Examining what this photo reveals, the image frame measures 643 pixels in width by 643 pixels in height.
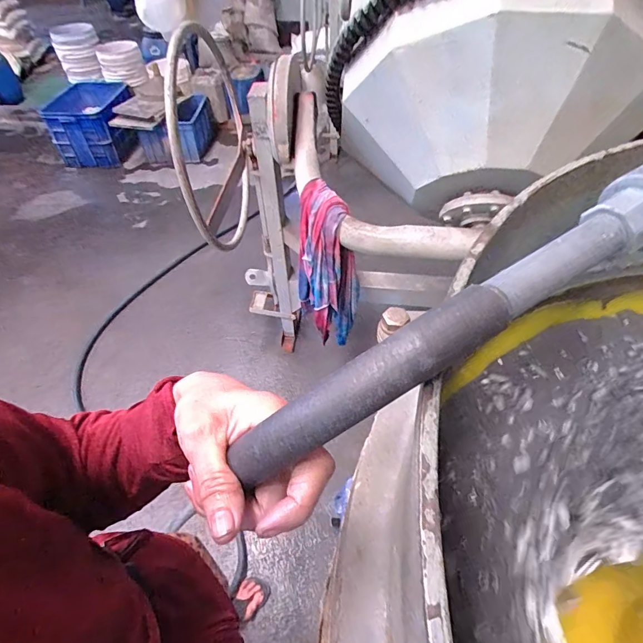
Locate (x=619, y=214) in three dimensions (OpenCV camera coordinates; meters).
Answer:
(0.144, -0.051, 0.195)

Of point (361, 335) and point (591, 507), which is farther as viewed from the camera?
point (361, 335)

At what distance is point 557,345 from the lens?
46.0cm

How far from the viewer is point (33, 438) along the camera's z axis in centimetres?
25.8

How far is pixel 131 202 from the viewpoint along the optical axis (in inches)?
95.41

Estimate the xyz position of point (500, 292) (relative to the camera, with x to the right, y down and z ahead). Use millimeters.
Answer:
(79, -13, 177)

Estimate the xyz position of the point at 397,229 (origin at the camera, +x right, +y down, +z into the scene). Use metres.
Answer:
(0.194, -0.233, 1.024)

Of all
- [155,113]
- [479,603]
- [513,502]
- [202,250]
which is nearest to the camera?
[479,603]

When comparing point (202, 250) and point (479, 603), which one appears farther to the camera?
point (202, 250)

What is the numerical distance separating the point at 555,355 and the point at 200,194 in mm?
2480

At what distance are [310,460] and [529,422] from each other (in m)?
0.305

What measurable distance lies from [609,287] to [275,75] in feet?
3.259

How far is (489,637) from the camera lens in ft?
0.966

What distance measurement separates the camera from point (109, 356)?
1851mm

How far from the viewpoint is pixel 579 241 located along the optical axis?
194mm

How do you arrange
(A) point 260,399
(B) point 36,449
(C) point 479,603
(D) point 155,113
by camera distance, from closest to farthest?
(A) point 260,399, (B) point 36,449, (C) point 479,603, (D) point 155,113

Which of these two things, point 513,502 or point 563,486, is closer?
point 513,502

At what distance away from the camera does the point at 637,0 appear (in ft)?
2.561

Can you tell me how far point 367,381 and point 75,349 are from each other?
2.024 m

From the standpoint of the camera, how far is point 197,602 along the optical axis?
1.354 feet

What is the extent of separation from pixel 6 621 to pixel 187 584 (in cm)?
27.5

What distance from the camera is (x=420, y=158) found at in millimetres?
1117

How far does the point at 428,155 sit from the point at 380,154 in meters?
0.199
